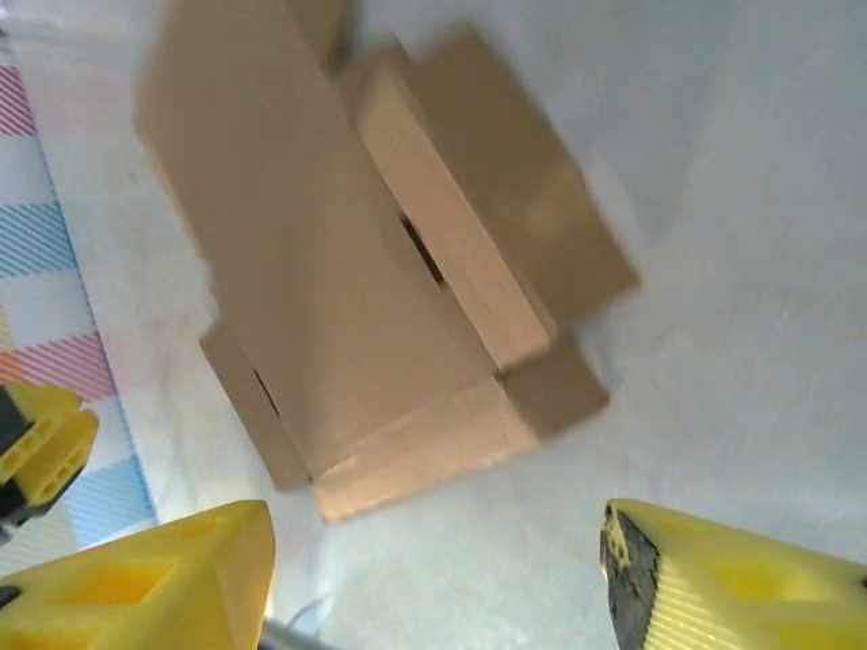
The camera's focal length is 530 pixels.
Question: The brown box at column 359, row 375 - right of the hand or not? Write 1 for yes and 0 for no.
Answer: 0

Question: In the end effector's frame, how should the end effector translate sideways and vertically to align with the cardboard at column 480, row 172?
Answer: Right: 0.8 in, up: 1.3 in.

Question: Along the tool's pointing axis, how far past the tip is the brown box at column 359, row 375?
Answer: 8.0 in.

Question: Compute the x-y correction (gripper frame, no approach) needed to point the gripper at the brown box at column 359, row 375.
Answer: Left: 1.7 in, down: 3.7 in.

